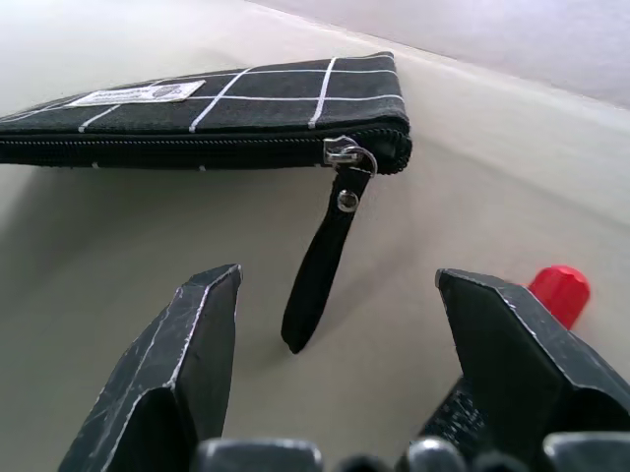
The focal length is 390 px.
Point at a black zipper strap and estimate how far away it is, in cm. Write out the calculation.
Position in the image: (325, 265)
Endpoints: (290, 349), (353, 169)
Apparent size = √((353 − 290)² + (349 − 169)²) = 191 px
Real size ≈ 6.4 cm
Depth = focal length × real size ÷ apparent size = 390 × 6.4 ÷ 191 = 13.1 cm
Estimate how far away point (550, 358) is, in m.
0.06
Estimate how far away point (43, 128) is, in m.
0.14
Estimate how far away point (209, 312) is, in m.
0.07
